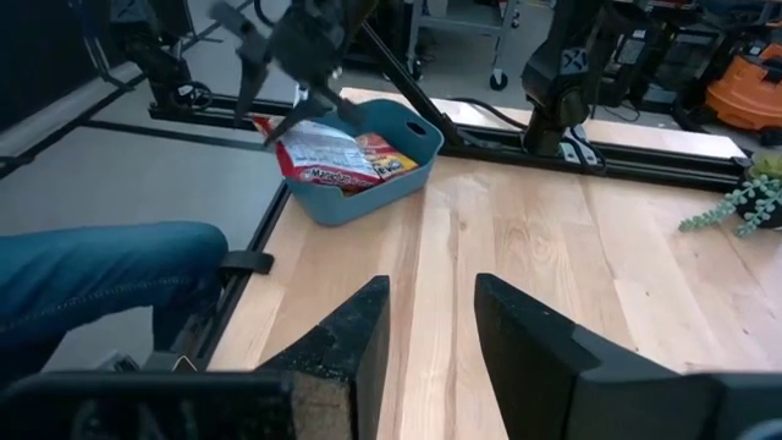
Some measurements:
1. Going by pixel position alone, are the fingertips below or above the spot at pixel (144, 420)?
above
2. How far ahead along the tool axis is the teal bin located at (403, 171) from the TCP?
40.8 centimeters
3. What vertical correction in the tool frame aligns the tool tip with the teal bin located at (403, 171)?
down 6.2 centimeters
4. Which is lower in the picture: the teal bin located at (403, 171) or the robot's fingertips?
the robot's fingertips
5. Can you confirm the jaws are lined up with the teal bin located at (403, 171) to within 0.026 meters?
no
